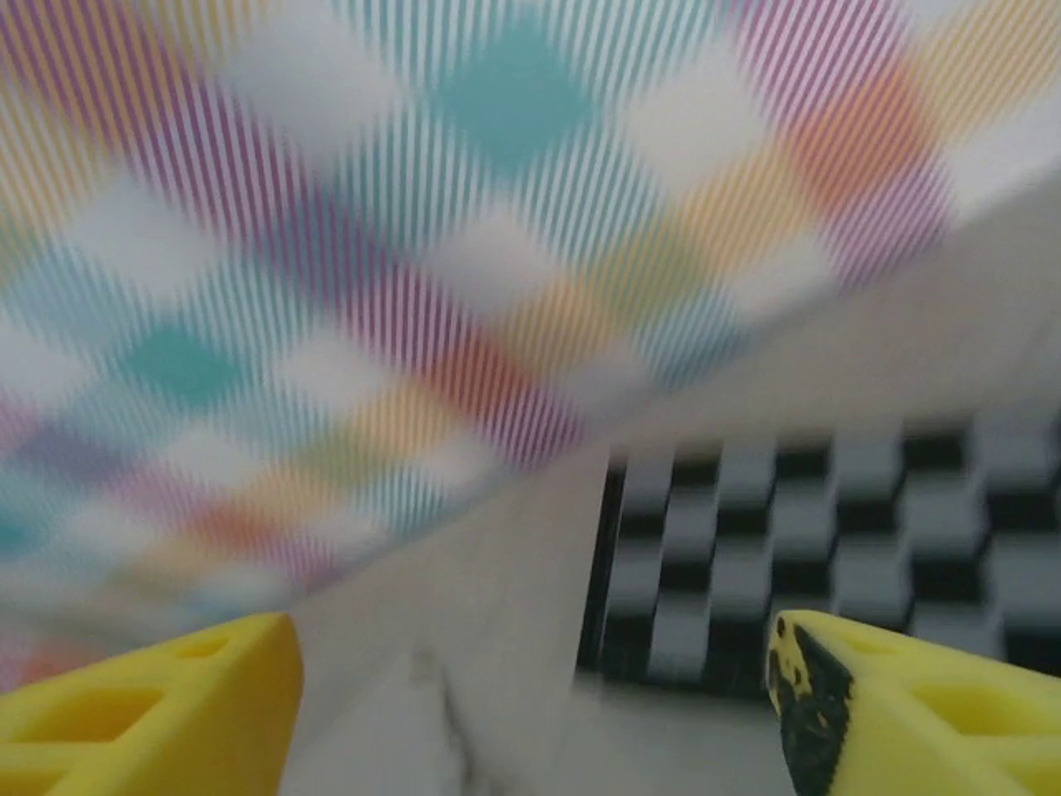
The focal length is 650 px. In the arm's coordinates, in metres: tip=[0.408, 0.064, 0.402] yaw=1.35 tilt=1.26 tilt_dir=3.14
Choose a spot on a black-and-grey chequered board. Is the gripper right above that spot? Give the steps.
Black-and-grey chequered board: at (829, 546)
Going straight down, the gripper lands: below the image
Error right in the image ≈ 0.001 m
Error up in the image ≈ 0.169 m
Image right, in the arm's axes = (cos(yaw), sin(yaw)) = (cos(1.35), sin(1.35)) = (0.219, 0.976)
Image up, in the arm's axes = (-sin(yaw), cos(yaw)) = (-0.976, 0.219)
Move = error right × image right + error up × image up = 0.001 × (0.219, 0.976) + 0.169 × (-0.976, 0.219) = (-0.165, 0.038) m
Goal = tip + move = (0.408, 0.064) + (-0.165, 0.038) = (0.243, 0.102) m
Length of the move = √((-0.165)² + 0.038²) = 0.169 m
Lined up (within 0.02 m)? 0.169 ≥ 0.02, so no
